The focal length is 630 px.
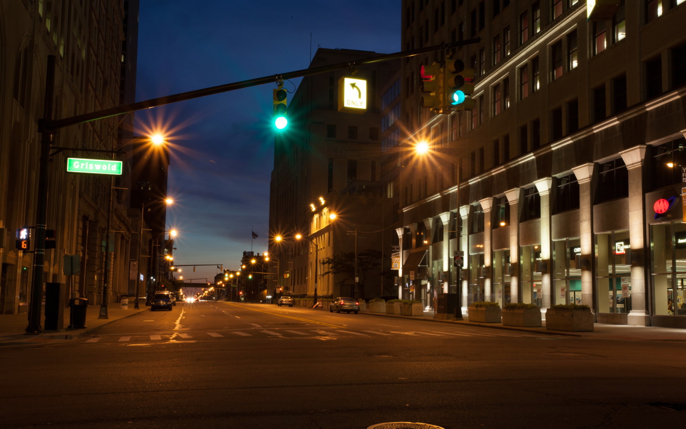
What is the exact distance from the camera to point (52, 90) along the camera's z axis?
22.5 m

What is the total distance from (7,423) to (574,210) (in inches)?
1495

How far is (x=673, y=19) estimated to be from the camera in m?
32.2

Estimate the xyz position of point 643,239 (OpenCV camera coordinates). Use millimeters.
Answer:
(15908, 1320, 33438)

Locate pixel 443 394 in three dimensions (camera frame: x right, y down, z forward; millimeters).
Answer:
(1526, 2730, 9586)

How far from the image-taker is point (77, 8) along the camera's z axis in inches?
1986

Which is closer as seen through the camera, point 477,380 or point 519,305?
point 477,380

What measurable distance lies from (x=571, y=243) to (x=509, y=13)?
1963 cm

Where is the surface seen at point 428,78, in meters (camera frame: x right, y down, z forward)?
(1.94, -3.09, 14.34)

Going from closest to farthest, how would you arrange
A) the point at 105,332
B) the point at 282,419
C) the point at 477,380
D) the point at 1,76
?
the point at 282,419 < the point at 477,380 < the point at 105,332 < the point at 1,76

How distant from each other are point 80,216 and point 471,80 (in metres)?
51.1

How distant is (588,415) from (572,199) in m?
35.2

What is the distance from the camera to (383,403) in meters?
8.81

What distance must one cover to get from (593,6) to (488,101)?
4521 cm

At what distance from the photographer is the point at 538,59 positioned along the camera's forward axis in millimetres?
46156

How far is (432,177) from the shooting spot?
65.6m

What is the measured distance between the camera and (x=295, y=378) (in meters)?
11.3

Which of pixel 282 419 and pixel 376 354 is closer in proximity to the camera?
pixel 282 419

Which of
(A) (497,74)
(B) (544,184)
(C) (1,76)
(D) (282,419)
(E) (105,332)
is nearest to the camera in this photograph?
(D) (282,419)

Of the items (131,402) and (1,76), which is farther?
(1,76)

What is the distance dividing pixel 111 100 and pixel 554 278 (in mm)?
55657

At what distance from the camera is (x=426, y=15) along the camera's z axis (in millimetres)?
67250

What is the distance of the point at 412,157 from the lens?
71.6 m
